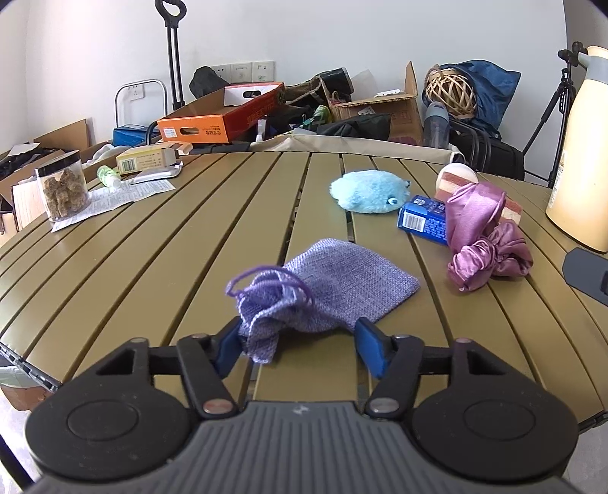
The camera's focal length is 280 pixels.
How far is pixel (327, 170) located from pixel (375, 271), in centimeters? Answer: About 30 cm
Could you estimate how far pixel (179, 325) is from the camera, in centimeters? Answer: About 17 cm
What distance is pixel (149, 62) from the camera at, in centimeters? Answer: About 89 cm
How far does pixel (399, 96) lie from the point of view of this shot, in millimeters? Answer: About 584 mm
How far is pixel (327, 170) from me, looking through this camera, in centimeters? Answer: About 45 cm
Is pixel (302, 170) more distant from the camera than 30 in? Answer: No
